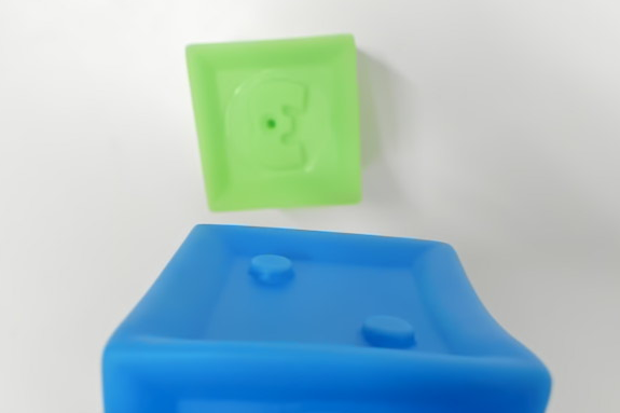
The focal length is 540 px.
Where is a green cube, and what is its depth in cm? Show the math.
Position in the image: (275, 102)
Opposite edges: (270, 41), (281, 207)
Size in pixels = sqrt((281 - 270)^2 + (207 - 41)^2) = 166 px
Physical size ≈ 5.6 cm
Depth = focal length * physical size / size in pixels = 540 * 5.6 / 166 = 18.2 cm
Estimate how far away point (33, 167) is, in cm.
23.7
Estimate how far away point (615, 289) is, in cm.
25.4
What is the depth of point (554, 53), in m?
0.22
